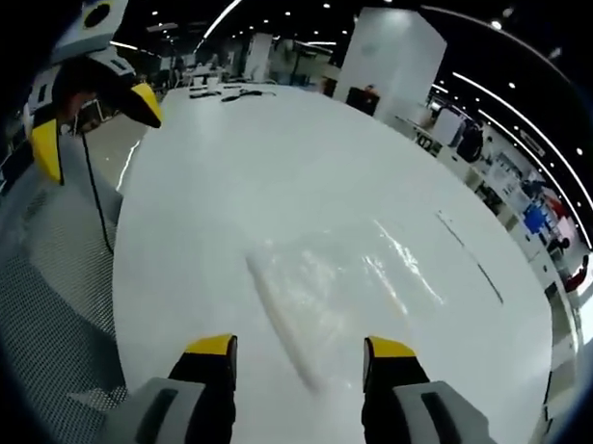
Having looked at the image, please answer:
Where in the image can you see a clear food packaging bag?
(341, 282)

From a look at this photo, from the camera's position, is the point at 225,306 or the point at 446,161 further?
the point at 446,161

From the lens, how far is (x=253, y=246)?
22.6 cm

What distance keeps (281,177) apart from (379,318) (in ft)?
0.856

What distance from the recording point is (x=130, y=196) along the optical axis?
238 millimetres

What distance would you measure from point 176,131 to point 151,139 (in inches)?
2.82

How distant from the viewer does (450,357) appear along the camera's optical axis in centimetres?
15.5

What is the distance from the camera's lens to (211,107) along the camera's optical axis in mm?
635

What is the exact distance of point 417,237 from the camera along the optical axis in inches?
12.16

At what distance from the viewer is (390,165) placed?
20.47 inches

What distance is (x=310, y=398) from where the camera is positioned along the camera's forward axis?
0.121 metres

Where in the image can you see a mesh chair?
(46, 274)

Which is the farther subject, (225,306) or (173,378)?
(225,306)

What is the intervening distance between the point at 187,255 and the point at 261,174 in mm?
189

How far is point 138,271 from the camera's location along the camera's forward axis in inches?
6.53

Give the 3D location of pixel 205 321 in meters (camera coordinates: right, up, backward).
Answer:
(-0.082, -0.087, -0.153)

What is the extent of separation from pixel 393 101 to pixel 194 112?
2478mm

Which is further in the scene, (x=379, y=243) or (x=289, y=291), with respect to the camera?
(x=379, y=243)

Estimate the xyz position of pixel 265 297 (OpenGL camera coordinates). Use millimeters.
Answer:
(-30, -72, -185)

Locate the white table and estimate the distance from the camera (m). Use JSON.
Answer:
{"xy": [279, 158], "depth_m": 0.390}
